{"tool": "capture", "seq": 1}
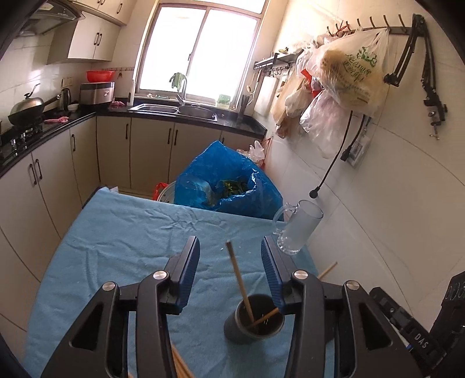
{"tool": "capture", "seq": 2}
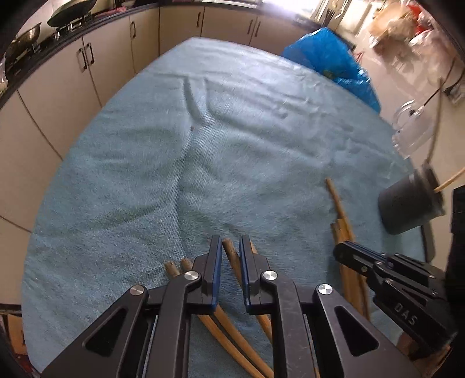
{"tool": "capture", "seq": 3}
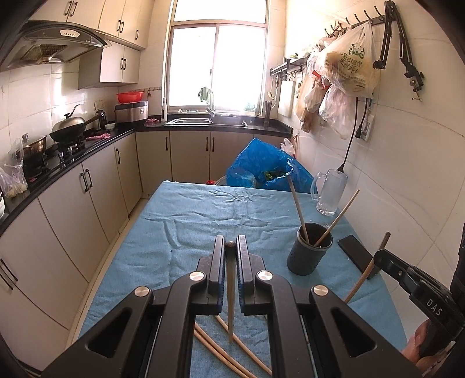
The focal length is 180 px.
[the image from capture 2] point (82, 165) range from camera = 13.5 cm
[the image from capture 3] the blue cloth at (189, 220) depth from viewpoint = 49.5 cm
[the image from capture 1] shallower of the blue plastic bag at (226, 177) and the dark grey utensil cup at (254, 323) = the dark grey utensil cup
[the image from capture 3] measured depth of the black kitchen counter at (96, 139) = 103.6 cm
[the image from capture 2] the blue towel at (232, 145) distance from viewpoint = 18.0 cm
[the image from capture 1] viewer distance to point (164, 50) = 133.5 cm
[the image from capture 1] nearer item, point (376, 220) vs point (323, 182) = point (376, 220)
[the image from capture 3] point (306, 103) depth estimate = 89.3 cm
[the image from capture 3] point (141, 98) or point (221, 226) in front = point (221, 226)
